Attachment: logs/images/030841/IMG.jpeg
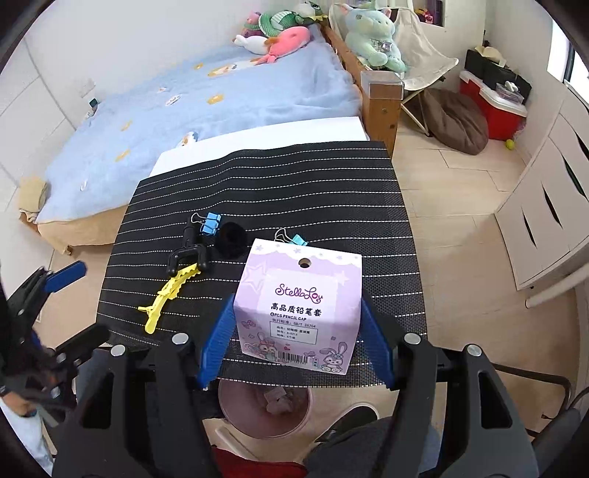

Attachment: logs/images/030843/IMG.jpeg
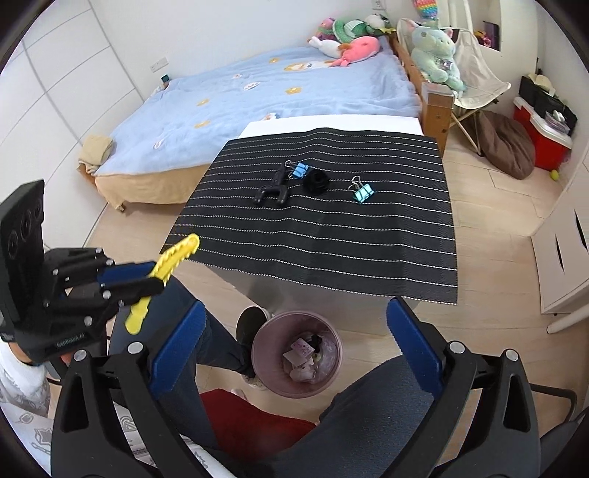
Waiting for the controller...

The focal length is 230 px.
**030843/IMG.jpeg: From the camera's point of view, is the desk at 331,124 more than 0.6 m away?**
No

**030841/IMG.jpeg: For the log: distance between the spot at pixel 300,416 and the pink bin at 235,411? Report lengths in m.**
0.154 m

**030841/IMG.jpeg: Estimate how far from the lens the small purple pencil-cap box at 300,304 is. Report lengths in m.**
0.104 m

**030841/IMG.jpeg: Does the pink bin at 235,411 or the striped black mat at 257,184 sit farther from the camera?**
The pink bin

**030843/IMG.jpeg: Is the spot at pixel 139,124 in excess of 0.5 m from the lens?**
Yes

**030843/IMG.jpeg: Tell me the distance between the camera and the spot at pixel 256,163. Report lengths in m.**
0.390 m

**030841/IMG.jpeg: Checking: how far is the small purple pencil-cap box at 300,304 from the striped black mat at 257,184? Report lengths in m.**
0.212 m

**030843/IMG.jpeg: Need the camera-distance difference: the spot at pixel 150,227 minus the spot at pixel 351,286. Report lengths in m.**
0.928 m

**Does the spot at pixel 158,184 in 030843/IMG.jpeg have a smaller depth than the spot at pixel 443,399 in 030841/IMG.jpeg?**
No

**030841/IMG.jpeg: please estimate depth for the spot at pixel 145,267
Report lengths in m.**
0.255 m

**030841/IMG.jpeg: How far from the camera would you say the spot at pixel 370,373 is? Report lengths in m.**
0.160 m

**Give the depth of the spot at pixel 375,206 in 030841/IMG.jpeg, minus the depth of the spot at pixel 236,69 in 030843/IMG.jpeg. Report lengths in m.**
-0.969 m

